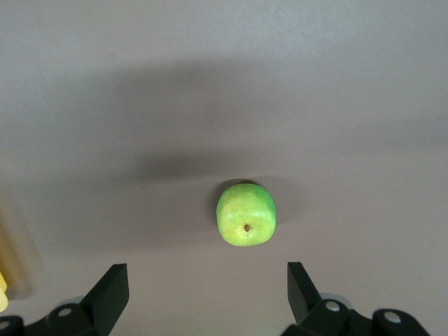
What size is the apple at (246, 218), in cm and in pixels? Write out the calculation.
Real size: about 8.0 cm
Opposite edges: (241, 183), (250, 245)
Apparent size = sqrt((250 - 241)^2 + (245 - 183)^2) = 63 px
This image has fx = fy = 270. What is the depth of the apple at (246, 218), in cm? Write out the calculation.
Depth = focal length * real size / apparent size = 270 * 8.0 / 63 = 34.3 cm
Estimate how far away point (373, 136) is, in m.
0.349
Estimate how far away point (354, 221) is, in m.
0.402
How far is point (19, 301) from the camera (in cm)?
49.4
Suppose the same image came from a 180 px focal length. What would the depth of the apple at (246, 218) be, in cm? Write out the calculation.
Depth = focal length * real size / apparent size = 180 * 8.0 / 63 = 22.9 cm
